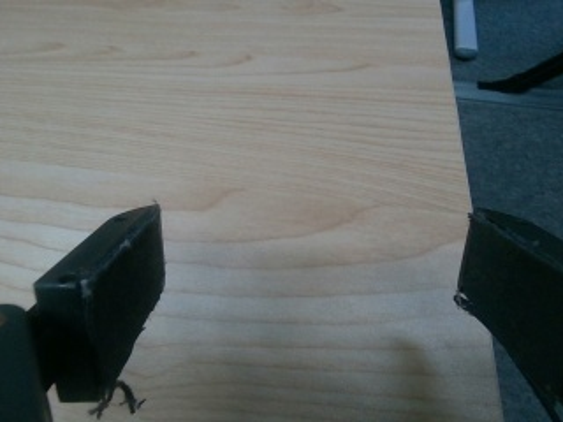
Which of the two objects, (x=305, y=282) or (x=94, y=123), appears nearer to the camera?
(x=305, y=282)

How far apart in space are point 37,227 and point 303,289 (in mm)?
106

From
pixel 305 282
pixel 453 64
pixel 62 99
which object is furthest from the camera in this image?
pixel 453 64

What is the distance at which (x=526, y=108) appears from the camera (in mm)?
1153

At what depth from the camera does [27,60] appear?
220mm

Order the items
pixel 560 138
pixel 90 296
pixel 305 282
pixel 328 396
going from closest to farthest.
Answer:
pixel 90 296
pixel 328 396
pixel 305 282
pixel 560 138

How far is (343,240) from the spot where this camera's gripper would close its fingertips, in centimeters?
3.3

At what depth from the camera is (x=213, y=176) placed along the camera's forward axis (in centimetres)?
16.1

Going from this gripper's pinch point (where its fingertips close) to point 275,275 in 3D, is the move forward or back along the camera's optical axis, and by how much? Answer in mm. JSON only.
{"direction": "forward", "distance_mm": 20}

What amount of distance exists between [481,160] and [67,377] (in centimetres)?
113.8

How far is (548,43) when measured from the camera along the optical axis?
4.286ft

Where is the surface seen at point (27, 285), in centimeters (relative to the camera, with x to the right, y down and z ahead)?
(-8.9, 2.6, 13.2)

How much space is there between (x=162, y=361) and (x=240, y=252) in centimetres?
4.4

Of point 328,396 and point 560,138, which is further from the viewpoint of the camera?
point 560,138

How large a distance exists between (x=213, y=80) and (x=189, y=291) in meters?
0.121

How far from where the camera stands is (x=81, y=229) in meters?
0.146

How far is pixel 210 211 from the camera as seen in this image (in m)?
0.150

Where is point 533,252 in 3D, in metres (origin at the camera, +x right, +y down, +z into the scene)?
(0.048, 0.008, 0.073)

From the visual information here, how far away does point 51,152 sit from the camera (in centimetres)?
17.2

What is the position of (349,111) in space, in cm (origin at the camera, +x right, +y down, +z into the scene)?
(3.2, -4.8, 18.4)

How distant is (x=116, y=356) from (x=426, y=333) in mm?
91

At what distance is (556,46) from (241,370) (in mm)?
1617

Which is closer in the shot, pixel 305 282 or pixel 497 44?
pixel 305 282

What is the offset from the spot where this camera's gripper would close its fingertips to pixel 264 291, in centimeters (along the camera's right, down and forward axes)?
(-1.2, 2.1, 1.6)

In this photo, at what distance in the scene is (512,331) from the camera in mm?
78

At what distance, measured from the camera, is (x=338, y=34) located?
8.95 inches

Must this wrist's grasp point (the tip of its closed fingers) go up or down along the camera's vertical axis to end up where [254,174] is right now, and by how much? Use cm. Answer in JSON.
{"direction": "up", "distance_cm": 2.2}
